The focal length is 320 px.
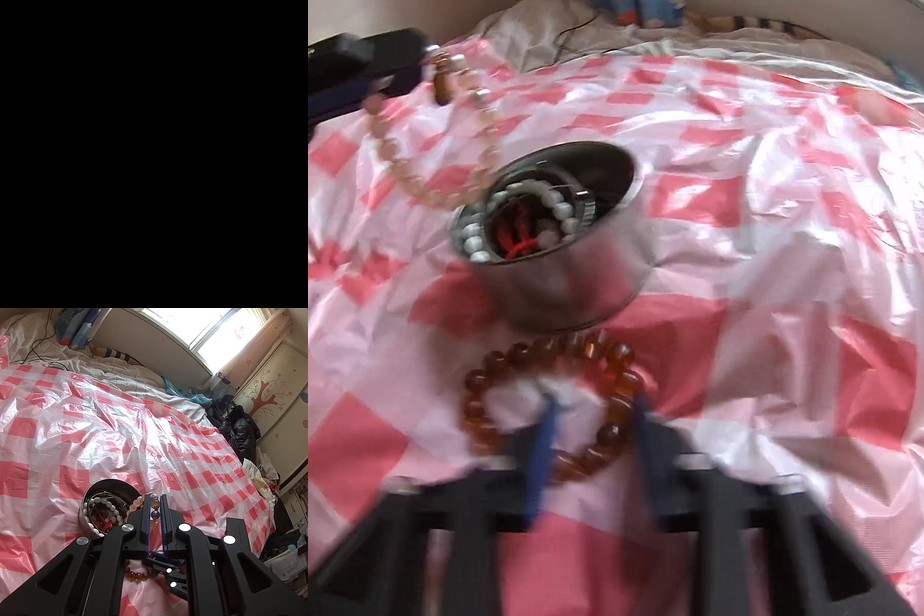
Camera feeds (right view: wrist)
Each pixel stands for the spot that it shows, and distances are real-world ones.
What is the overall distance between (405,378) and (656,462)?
0.417ft

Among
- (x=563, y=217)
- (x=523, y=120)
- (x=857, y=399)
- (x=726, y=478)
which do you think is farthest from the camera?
(x=523, y=120)

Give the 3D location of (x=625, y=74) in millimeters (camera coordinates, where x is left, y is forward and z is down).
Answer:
(-22, 402, -374)

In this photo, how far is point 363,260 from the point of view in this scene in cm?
20.8

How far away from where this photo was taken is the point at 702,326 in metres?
0.122

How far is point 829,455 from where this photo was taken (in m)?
0.084

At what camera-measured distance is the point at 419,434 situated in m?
0.111

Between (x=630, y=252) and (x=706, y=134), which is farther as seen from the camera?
(x=706, y=134)

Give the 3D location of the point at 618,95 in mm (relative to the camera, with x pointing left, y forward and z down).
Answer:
(-7, 339, -272)

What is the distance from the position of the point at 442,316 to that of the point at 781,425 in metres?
0.168

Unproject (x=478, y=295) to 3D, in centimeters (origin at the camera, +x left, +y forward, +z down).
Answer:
(7.7, 16.4, -0.8)

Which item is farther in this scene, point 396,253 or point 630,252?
point 396,253

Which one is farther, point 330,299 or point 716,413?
point 330,299

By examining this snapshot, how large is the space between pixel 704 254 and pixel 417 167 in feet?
1.036

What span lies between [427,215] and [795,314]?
0.901ft

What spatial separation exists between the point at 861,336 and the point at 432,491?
0.548 ft

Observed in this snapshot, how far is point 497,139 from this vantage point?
275 mm

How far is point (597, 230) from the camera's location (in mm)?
118

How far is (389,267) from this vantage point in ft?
0.676

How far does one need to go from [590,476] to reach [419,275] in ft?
0.558

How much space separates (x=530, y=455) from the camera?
79 millimetres

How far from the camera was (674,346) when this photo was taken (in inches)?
4.84

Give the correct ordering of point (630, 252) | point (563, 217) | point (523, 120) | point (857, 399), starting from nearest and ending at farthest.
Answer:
1. point (857, 399)
2. point (630, 252)
3. point (563, 217)
4. point (523, 120)
